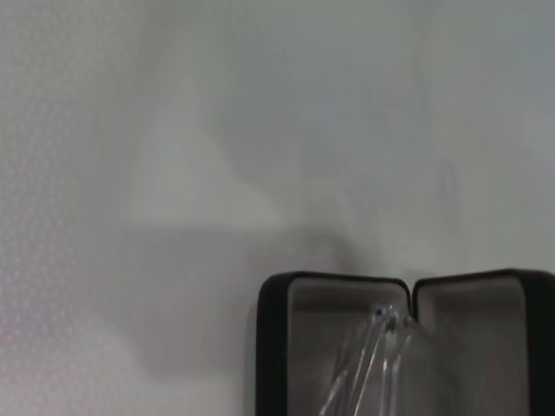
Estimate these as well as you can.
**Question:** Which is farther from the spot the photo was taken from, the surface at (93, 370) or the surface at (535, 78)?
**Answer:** surface at (535, 78)

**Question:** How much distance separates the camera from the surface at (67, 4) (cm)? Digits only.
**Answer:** 19.4

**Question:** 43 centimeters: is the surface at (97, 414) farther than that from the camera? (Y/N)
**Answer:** N

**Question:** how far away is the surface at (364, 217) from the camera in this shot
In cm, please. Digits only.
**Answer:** 23.2

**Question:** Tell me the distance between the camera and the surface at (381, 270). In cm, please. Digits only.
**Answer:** 23.1

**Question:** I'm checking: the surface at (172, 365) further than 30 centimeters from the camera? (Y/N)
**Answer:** N

